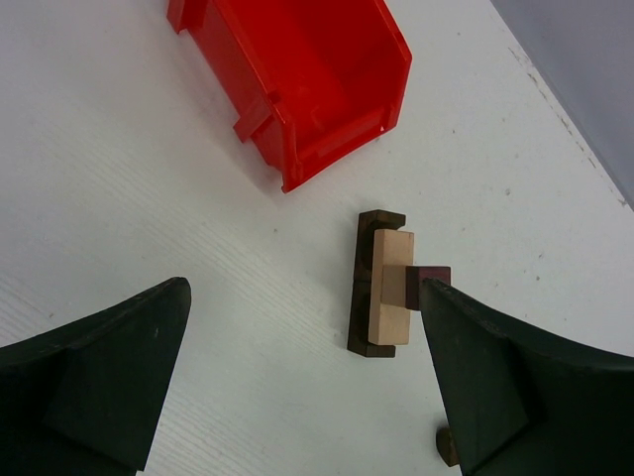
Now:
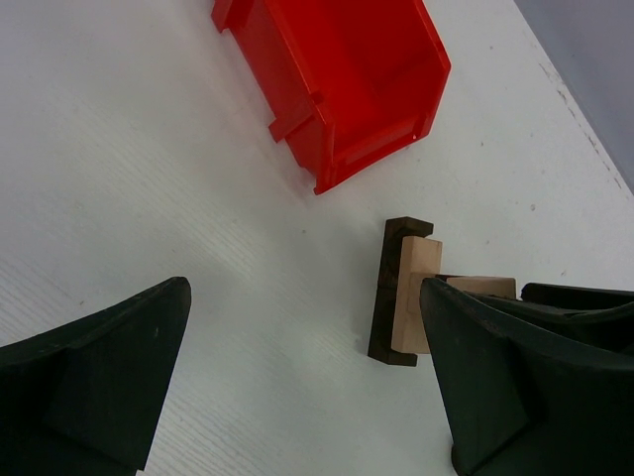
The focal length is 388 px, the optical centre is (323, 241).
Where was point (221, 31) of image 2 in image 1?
[178, 32]
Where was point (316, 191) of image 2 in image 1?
[284, 190]
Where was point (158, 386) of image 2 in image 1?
on the gripper
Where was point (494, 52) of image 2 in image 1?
[462, 38]
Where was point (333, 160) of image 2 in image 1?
[298, 157]
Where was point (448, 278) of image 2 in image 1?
[418, 269]
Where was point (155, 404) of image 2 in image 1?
on the gripper
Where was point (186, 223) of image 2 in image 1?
[154, 229]
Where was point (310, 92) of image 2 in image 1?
[267, 92]
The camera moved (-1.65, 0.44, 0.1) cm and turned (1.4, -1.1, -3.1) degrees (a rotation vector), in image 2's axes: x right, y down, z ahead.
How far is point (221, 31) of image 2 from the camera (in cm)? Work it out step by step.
Same point in image 1: (178, 32)
Lens distortion: small
With the camera's turn undone = (178, 32) rotated by (-1.4, 1.1, 3.1) degrees = (199, 38)
Shift in x = 199 − 221 = -22 px
Pixels from centre = 199 − 323 = -124 px
Depth = (focal length × move right − pixels from centre × move ahead) / shift = (388 × (-1.65) − (-124) × 0.1) / (-22) = (-640.2 − (-12.4)) / (-22) = -627.8 / (-22) = 28.5 cm
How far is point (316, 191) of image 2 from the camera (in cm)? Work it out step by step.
Same point in image 1: (284, 190)
Lens distortion: small
With the camera's turn undone = (284, 190) rotated by (-1.4, 1.1, 3.1) degrees = (294, 198)
Shift in x = 294 − 316 = -22 px
Pixels from centre = 294 − 323 = -29 px
Depth = (focal length × move right − pixels from centre × move ahead) / shift = (388 × (-1.65) − (-29) × 0.1) / (-22) = (-640.2 − (-2.9)) / (-22) = -637.3 / (-22) = 29.0 cm
